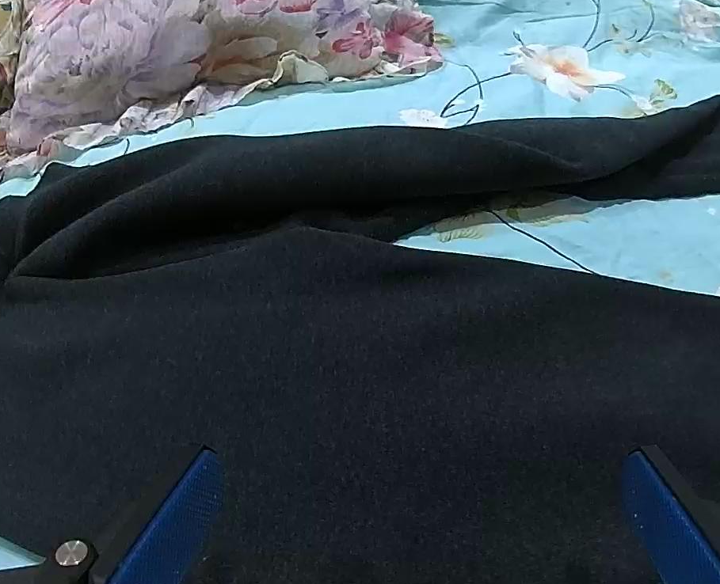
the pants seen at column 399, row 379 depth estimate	178 millimetres.
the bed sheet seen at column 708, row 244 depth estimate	219 millimetres.
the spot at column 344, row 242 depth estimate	225 millimetres.
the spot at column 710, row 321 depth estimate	178 millimetres.
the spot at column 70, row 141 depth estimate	356 millimetres.
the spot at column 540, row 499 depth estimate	139 millimetres.
